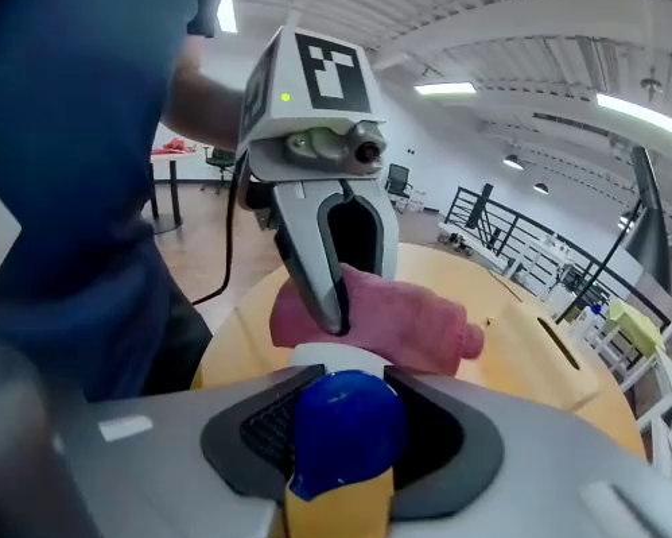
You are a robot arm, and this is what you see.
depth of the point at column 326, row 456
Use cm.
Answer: It's 7 centimeters away.
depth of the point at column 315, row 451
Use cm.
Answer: It's 7 centimeters away.
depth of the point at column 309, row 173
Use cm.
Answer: It's 12 centimeters away.
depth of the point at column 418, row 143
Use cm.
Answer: It's 366 centimeters away.
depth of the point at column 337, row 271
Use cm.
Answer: It's 12 centimeters away.
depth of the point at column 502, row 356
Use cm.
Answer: It's 30 centimeters away.
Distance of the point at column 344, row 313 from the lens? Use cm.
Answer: Approximately 12 centimeters.
